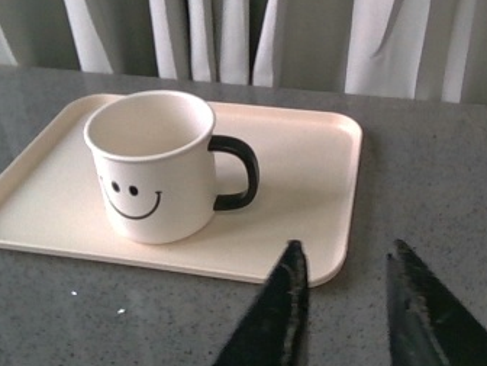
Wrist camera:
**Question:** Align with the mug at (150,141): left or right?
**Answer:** Left.

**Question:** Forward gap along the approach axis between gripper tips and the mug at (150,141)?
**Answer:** 34 centimeters.

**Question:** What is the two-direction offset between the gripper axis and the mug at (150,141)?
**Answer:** 14 centimeters left / 19 centimeters down.

